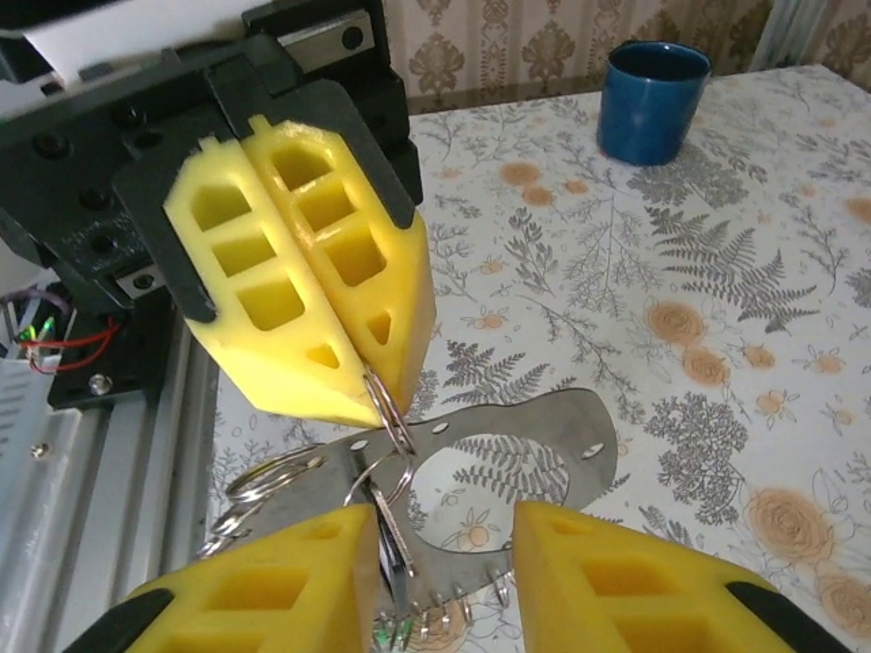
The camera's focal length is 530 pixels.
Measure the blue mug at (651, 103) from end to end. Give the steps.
Actual size ≈ 11.7 cm
Edge pixels: (640, 165), (663, 42)
Apparent size = √((663 − 640)² + (165 − 42)²) = 125 px
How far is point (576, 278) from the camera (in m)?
0.413
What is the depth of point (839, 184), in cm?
48.3
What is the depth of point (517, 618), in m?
0.256
